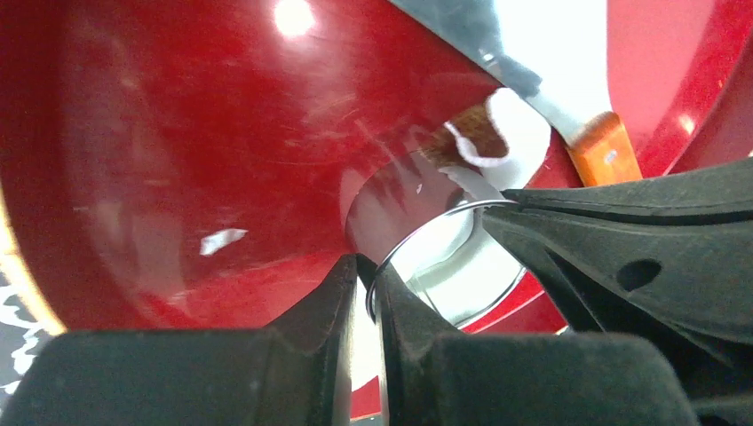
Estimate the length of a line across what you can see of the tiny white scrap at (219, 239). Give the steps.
Actual size ≈ 1.5 cm
Opposite edges: (201, 250), (238, 229)
Apparent size = √((238 − 201)² + (250 − 229)²) = 43 px
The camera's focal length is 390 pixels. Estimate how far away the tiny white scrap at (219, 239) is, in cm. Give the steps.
Distance from the camera = focal length × actual size / apparent size = 390 × 1.5 / 43 = 13.6 cm
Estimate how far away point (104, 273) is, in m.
0.122
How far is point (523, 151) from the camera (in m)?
0.154
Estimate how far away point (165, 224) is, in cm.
12.1
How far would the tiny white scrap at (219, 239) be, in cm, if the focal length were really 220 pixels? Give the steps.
Distance from the camera = focal length × actual size / apparent size = 220 × 1.5 / 43 = 7.7 cm
